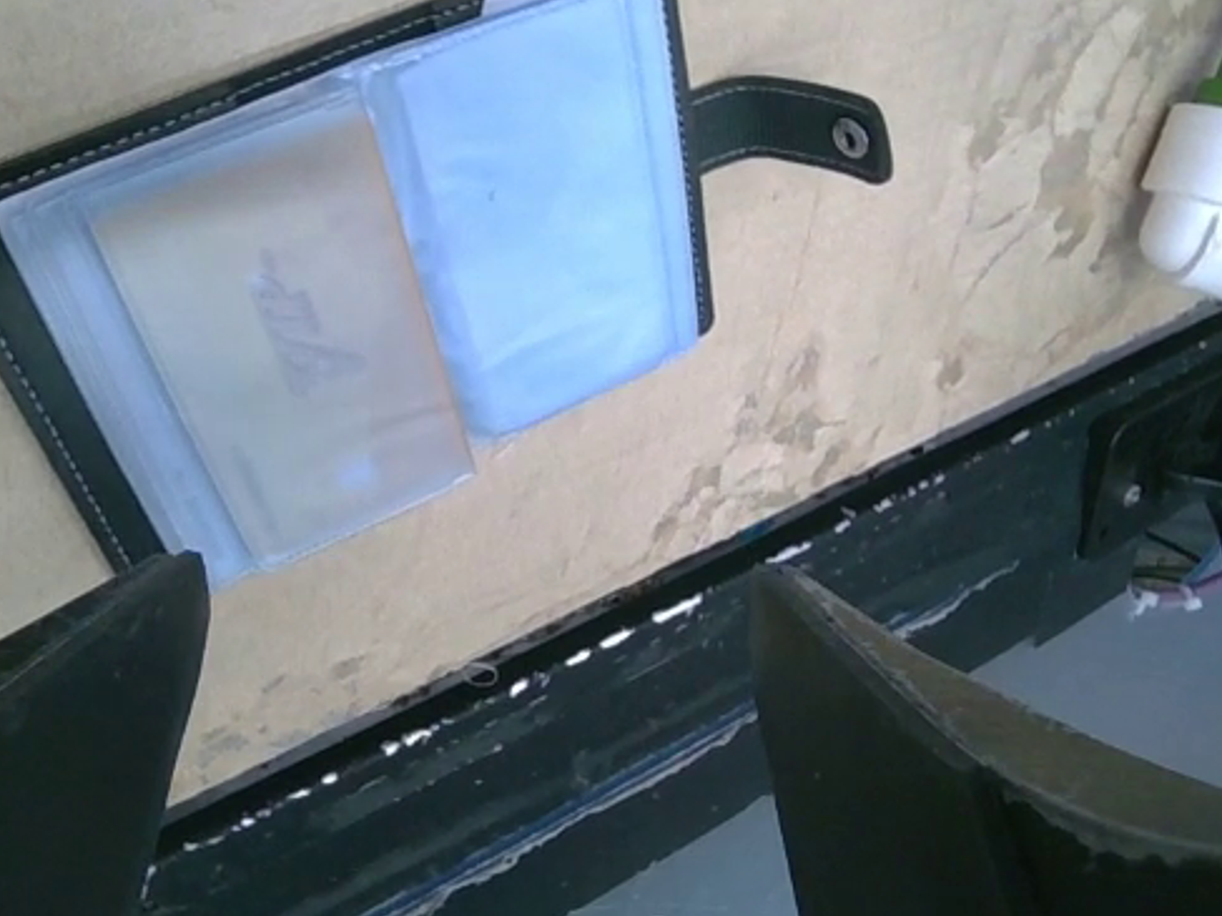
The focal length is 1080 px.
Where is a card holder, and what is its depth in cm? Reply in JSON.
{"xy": [324, 269], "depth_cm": 21.5}
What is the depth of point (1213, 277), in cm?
35.6
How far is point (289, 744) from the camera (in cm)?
27.9
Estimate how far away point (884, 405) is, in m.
0.353
